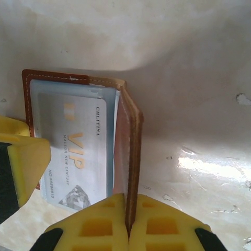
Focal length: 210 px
Hand cam up/down from the tool axis for the reddish-brown leather bifold card holder at pixel (x=133, y=131): up
